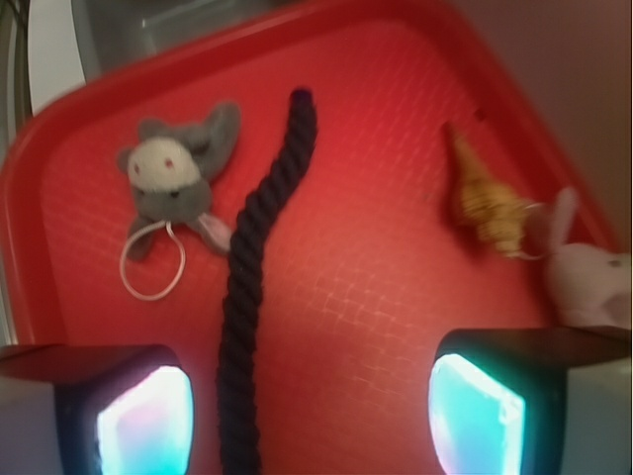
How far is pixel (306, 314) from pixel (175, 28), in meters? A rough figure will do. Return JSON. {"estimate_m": 0.29}
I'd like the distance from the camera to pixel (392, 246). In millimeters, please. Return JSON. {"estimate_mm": 172}
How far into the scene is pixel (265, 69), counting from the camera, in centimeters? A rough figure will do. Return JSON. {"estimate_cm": 20}
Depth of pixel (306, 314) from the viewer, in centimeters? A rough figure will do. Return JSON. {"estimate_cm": 17}
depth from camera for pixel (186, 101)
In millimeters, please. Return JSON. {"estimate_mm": 201}
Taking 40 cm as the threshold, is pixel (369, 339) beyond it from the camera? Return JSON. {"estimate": false}
